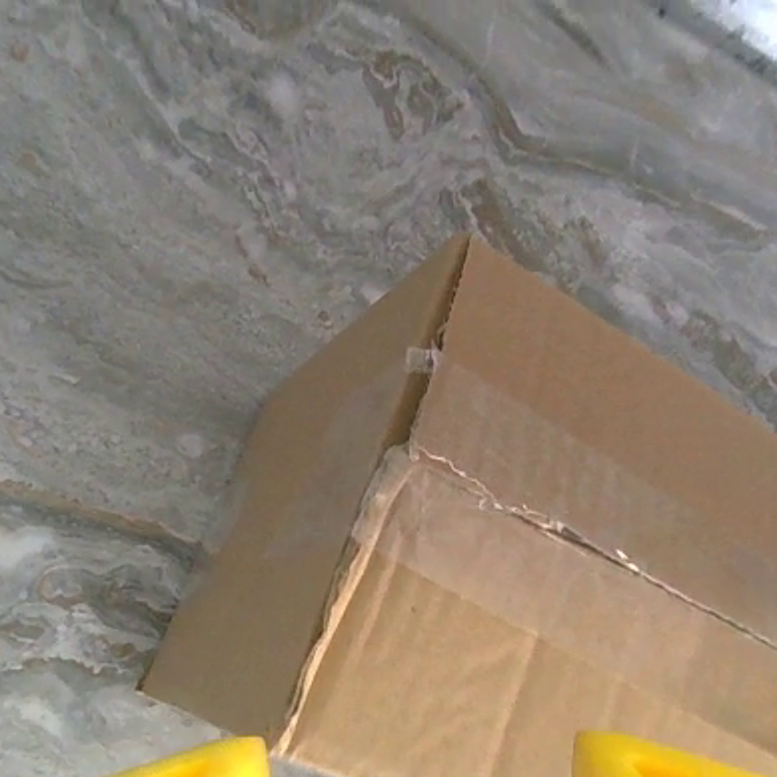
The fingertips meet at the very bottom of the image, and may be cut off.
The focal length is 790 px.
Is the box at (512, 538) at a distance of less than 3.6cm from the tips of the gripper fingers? no
